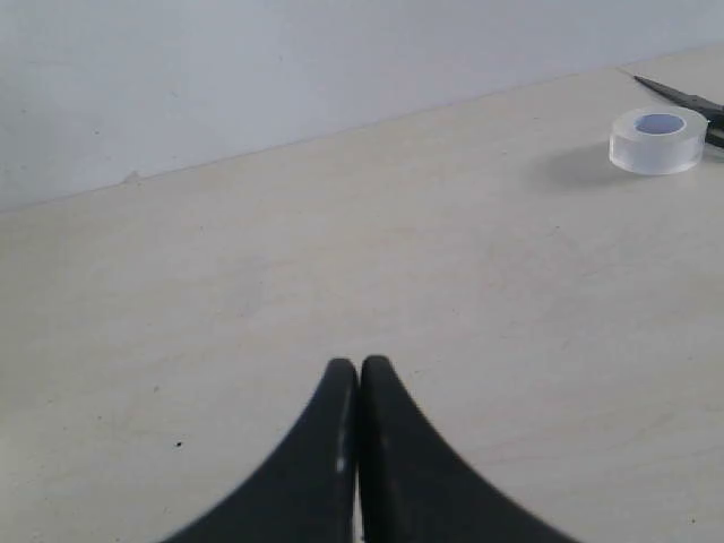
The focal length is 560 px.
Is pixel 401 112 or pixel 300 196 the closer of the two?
pixel 300 196

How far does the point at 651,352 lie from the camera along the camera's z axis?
0.318 metres

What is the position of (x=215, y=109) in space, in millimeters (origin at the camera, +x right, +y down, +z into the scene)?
(-166, -156, 639)

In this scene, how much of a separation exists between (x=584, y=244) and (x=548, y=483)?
19.3cm

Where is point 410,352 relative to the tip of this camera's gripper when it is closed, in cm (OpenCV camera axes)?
(3.2, 3.7, 23.7)

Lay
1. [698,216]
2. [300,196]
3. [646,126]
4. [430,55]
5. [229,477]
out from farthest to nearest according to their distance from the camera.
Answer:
1. [430,55]
2. [300,196]
3. [646,126]
4. [698,216]
5. [229,477]

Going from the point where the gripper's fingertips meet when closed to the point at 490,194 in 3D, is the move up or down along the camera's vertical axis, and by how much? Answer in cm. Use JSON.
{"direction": "up", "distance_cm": 7.7}

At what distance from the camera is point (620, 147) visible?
0.463 metres

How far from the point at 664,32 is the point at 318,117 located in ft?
1.317

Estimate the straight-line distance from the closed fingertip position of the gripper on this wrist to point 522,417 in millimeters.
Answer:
209

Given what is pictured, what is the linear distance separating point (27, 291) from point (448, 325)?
1.317ft

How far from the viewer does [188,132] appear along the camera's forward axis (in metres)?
0.653

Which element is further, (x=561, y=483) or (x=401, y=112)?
(x=401, y=112)

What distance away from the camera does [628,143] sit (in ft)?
1.482

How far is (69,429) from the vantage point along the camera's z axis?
14.59 inches

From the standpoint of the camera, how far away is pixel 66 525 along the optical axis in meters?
0.311

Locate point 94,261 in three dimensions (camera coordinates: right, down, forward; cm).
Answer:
(-25.9, 1.6, 54.5)

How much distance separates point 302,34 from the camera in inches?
23.55

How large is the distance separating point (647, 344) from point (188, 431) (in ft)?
0.912

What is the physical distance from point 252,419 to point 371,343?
0.292 feet

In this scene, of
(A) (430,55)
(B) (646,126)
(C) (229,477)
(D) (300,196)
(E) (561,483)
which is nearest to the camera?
(E) (561,483)

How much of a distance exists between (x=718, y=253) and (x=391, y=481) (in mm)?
378

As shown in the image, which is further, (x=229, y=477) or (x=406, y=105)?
(x=406, y=105)

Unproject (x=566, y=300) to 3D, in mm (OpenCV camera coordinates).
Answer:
(134, 36, 365)

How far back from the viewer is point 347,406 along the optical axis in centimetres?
9.4

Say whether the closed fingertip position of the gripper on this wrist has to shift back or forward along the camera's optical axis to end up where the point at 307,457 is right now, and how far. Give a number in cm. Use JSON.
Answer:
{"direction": "back", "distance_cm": 4.2}

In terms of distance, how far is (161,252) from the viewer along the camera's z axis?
1.744ft
